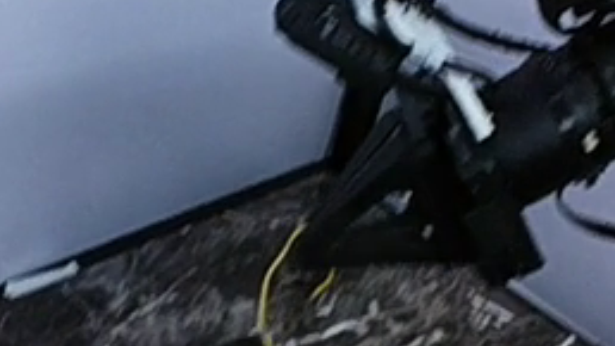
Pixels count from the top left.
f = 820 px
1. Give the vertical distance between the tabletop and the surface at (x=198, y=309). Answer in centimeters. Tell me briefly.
It's 0.0 cm up.
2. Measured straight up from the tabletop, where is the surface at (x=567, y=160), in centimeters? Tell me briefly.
Its height is 27.1 cm.
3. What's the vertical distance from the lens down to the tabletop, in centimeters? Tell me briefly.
The camera is at 41.1 cm.
